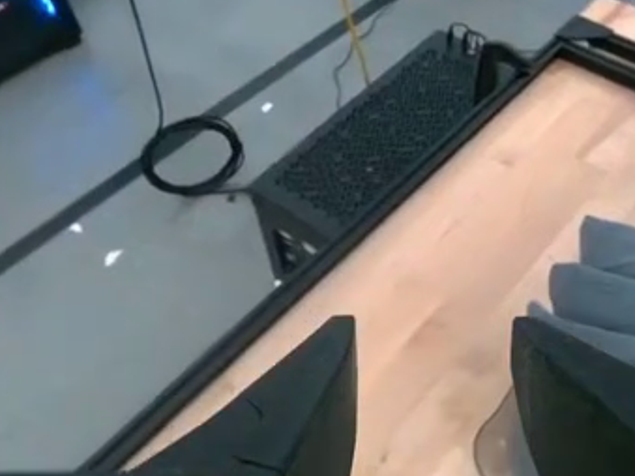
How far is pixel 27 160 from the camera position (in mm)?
2061

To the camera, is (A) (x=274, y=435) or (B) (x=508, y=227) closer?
(A) (x=274, y=435)

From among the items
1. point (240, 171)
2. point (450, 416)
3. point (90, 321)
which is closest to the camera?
point (450, 416)

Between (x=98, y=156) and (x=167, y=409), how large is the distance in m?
1.646

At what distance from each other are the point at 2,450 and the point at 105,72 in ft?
4.602

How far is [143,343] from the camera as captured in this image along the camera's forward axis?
1.590m

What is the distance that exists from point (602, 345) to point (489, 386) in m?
0.196

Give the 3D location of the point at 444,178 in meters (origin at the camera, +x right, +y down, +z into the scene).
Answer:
(0.151, -0.070, 0.705)

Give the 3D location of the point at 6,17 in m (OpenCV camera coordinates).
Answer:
(-1.109, -0.791, 2.256)

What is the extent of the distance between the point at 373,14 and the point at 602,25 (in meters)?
1.779

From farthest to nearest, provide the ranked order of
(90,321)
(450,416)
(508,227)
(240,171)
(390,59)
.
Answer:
(390,59) > (240,171) > (90,321) > (508,227) > (450,416)

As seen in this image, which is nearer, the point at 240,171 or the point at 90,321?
the point at 90,321

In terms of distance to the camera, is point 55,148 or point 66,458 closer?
point 66,458

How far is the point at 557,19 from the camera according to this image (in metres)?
2.361

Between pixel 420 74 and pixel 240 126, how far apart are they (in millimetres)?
978

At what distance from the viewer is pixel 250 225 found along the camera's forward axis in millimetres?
1791

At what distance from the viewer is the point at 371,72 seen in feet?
7.394

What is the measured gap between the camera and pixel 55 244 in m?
1.826

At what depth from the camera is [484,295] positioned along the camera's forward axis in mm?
609

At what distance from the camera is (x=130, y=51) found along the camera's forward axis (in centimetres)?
239.3

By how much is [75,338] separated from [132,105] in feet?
3.017

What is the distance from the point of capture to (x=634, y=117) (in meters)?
0.740

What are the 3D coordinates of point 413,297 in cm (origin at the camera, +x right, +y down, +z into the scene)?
(9.9, 6.0, 61.6)
